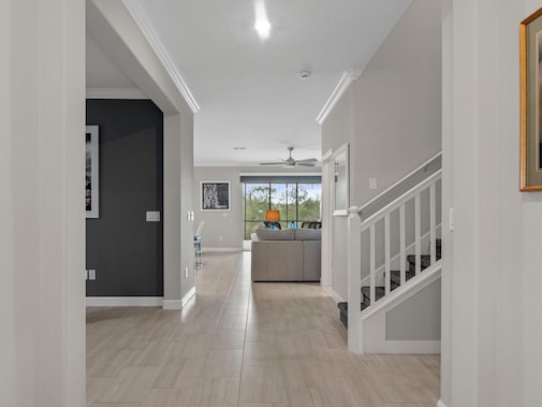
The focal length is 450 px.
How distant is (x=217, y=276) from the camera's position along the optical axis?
26.7 feet

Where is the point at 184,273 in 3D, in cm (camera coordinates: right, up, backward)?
(-108, -87, -549)

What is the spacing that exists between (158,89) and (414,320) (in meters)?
3.06

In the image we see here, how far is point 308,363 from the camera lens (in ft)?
11.0

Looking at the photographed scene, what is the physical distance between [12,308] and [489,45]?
2.15 meters

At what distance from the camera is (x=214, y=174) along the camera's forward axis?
13708 millimetres

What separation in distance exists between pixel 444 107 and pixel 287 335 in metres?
2.68

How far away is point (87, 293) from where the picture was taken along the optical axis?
5365mm

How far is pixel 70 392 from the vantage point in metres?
1.91

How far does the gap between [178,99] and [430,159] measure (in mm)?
2837

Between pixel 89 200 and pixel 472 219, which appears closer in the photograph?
pixel 472 219

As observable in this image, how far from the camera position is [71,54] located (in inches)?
76.7

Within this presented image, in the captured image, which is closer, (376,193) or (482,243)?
(482,243)

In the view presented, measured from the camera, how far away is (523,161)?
1691mm

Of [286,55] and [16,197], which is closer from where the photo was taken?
[16,197]

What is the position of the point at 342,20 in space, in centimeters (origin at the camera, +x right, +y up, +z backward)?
(57, 144, -357)

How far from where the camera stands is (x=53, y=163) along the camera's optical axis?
1875 mm

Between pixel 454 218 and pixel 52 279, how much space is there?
5.92 ft

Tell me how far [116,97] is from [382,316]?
397 cm

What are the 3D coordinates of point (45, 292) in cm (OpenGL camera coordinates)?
(-96, -38, -186)

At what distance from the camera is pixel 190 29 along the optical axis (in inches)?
144

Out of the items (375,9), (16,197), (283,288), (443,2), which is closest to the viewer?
(16,197)

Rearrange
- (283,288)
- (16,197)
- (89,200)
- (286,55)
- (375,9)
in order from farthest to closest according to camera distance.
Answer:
(283,288) > (89,200) > (286,55) > (375,9) > (16,197)
